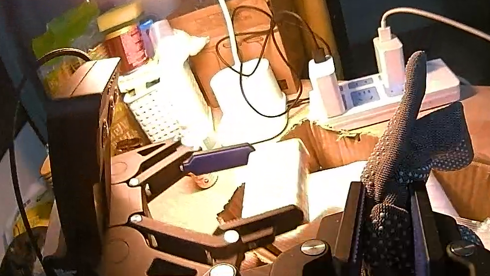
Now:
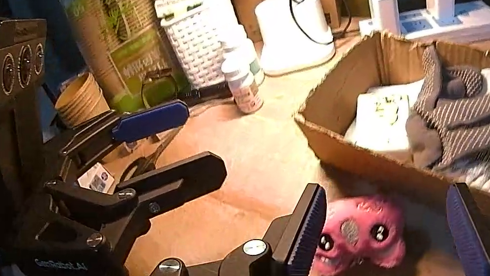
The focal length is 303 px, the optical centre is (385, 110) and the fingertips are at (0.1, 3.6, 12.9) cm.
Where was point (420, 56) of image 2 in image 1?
[348, 146]
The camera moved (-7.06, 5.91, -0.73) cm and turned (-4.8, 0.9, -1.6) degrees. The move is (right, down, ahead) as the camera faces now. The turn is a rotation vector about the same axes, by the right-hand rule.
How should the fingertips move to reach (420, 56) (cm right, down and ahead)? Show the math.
In image 1: (348, 146)
Lens distortion: small
Without the rotation = (348, 146) rotated by (4.8, -0.9, 1.6) degrees = (343, 119)
Shift in x = 343 - 420 = -77 px
Pixels from centre = 343 - 385 = -42 px
Depth = (focal length * move right - pixels from centre * move ahead) / shift = (303 * (-7.06) - (-42) * (-0.73)) / (-77) = (-2139.18 - 30.66) / (-77) = -2169.84 / (-77) = 28.2 cm
Right of the camera = (x - centre x) * depth / focal length = (420 - 385) * 28.2 / 303 = 3.3 cm
Down from the camera = (y - centre y) * depth / focal length = (56 - 110) * 28.2 / 303 = -5.0 cm
Offset = (right, down, depth) - fingertips = (3.3, -5.0, 28.2) - (0.1, 3.6, 12.9) = (3.2, -8.6, 15.3) cm
If I closed now, would that point be between the fingertips? no
